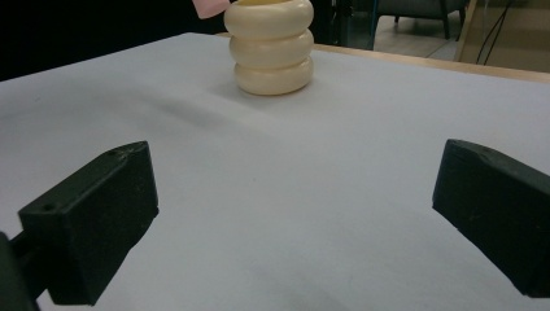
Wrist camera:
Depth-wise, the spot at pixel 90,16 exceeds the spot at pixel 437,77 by 34.2 centimeters.
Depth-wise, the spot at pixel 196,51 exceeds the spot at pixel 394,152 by 31.2 centimeters.
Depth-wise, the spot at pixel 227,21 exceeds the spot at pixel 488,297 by 18.0 centimeters.
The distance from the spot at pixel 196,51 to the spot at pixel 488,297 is 55.3 centimeters.
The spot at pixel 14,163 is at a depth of 26.7 centimeters.
